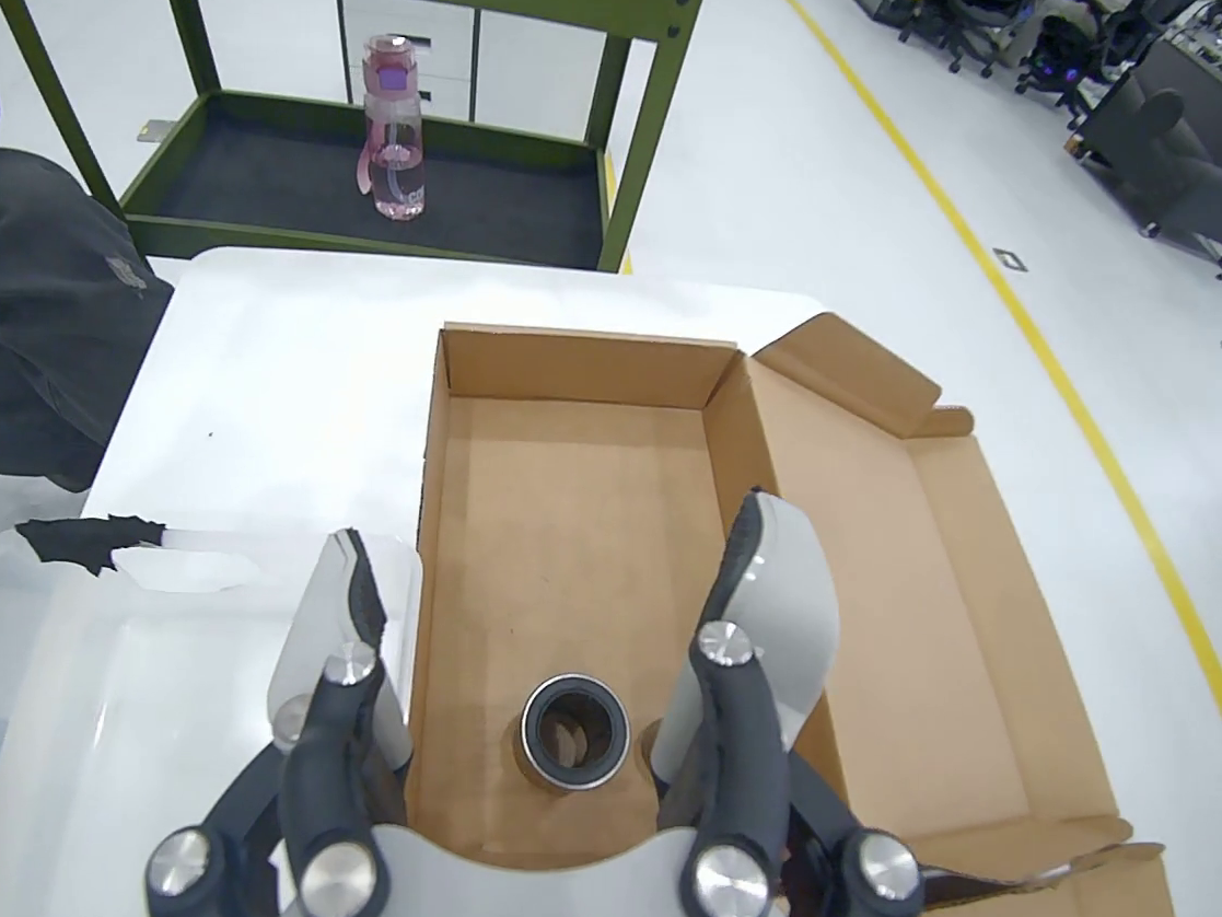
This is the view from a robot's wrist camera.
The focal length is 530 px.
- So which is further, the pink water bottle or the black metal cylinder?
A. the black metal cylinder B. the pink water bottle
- B. the pink water bottle
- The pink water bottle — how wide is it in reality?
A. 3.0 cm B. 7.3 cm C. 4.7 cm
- B. 7.3 cm
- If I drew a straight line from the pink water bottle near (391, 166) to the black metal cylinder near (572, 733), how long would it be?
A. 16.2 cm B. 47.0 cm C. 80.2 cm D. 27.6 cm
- C. 80.2 cm
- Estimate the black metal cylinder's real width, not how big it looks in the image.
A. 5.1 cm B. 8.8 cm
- A. 5.1 cm
